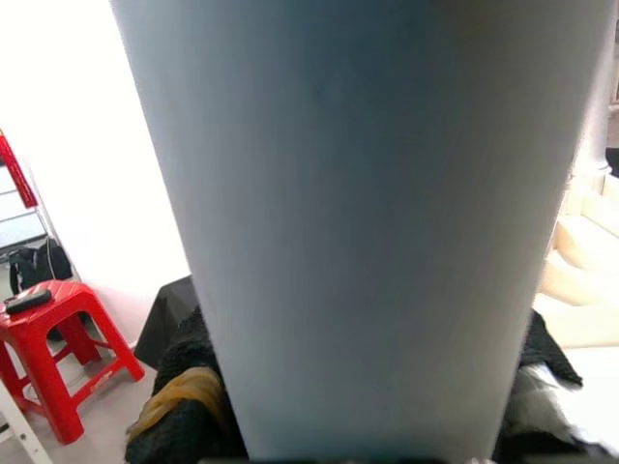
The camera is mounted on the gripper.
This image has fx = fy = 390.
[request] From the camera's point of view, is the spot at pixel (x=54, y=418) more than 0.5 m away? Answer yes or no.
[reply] yes
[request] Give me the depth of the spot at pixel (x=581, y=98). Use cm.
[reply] 4.4 cm
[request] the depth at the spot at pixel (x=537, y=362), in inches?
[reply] 2.6 in
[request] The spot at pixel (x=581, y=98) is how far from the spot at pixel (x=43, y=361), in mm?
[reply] 1373 mm
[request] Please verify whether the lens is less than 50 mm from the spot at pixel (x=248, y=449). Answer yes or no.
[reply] no
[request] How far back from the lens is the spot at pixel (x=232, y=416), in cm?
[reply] 6.7 cm
